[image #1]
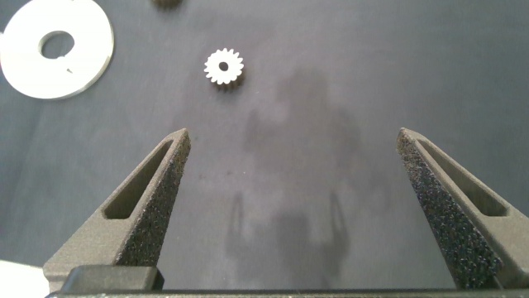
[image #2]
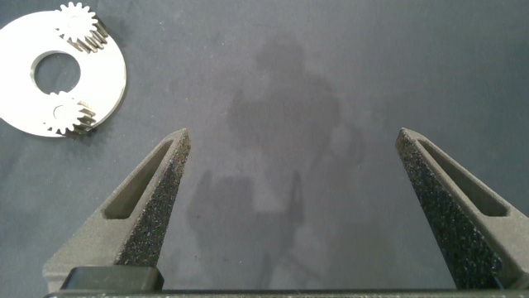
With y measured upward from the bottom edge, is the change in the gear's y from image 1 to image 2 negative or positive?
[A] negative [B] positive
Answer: [A]
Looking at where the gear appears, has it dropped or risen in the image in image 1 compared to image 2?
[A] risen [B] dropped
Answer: [A]
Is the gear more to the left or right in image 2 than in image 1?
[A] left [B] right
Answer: [A]
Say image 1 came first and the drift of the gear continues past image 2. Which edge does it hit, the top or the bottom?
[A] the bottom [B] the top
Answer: [A]
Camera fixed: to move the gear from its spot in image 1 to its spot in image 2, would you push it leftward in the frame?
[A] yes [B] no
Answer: [A]
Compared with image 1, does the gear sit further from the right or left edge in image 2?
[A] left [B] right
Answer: [B]
